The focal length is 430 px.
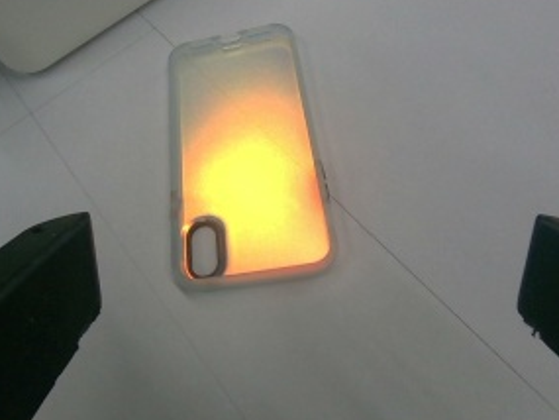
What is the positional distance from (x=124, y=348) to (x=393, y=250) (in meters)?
0.128

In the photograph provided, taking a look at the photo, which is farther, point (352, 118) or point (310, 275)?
point (352, 118)

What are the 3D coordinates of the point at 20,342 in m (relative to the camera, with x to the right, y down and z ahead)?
(-0.040, 0.020, 0.064)

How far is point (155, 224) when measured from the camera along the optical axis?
21.1 centimetres

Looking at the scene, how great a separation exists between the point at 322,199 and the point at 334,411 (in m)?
0.093

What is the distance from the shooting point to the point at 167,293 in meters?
0.197

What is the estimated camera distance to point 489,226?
0.192 meters

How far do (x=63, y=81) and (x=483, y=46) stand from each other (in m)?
0.246

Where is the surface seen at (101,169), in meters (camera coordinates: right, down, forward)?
(-0.097, -0.022, 0.228)

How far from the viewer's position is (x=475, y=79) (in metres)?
0.225

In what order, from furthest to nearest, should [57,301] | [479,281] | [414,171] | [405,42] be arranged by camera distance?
[405,42]
[414,171]
[479,281]
[57,301]

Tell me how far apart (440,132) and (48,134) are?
0.217 metres

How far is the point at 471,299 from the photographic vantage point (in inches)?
7.11

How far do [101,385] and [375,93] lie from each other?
19.5cm

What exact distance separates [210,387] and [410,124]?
0.157 m

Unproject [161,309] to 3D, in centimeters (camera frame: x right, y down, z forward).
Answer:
(-5.4, 4.5, 19.4)

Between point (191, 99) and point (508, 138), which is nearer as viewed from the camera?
point (508, 138)

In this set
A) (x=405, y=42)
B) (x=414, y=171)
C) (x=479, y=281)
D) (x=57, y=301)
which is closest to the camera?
(x=57, y=301)

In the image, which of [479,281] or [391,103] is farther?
[391,103]

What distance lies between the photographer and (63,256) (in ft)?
0.253

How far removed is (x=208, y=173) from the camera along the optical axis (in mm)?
220

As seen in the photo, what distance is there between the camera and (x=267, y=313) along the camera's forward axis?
0.188 metres

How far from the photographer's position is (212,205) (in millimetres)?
212
